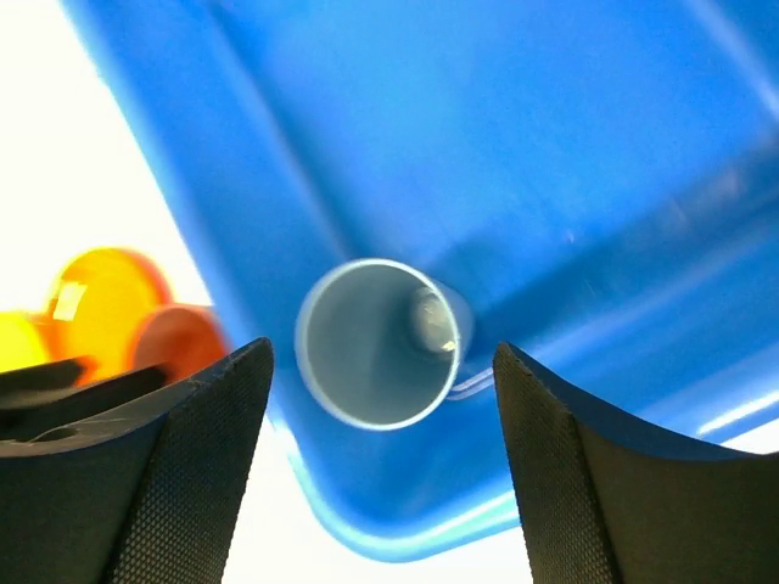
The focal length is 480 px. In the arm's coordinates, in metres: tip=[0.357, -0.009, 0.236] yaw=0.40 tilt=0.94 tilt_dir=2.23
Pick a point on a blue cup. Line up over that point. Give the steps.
Blue cup: pixel (366, 347)
Going straight down, the gripper lands at: (490, 322)
Offset right in the image ≈ -0.066 m
Offset up in the image ≈ -0.015 m
Image right, in the arm's axes = (cos(yaw), sin(yaw)) = (cos(0.40), sin(0.40)) = (0.921, 0.389)
Image up, in the arm's axes = (-sin(yaw), cos(yaw)) = (-0.389, 0.921)
Move = offset right × image right + offset up × image up = -0.066 × (0.921, 0.389) + (-0.015) × (-0.389, 0.921) = (-0.055, -0.039) m
New position = tip + move = (0.357, -0.009) + (-0.055, -0.039) = (0.302, -0.048) m
Distance to move = √((-0.055)² + (-0.039)²) = 0.067 m
Lined up already (within 0.02 m)? 0.067 ≥ 0.02, so no
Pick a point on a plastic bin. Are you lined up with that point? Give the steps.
Plastic bin: pixel (584, 159)
Going straight down, the gripper lands at: (490, 322)
Offset right in the image ≈ 0.066 m
Offset up in the image ≈ 0.115 m
Image right, in the arm's axes = (cos(yaw), sin(yaw)) = (cos(0.40), sin(0.40)) = (0.921, 0.389)
Image up, in the arm's axes = (-sin(yaw), cos(yaw)) = (-0.389, 0.921)
Move = offset right × image right + offset up × image up = 0.066 × (0.921, 0.389) + 0.115 × (-0.389, 0.921) = (0.016, 0.132) m
New position = tip + move = (0.357, -0.009) + (0.016, 0.132) = (0.373, 0.123) m
Distance to move = √(0.016² + 0.132²) = 0.133 m
Lined up (within 0.02 m)? 0.133 ≥ 0.02, so no
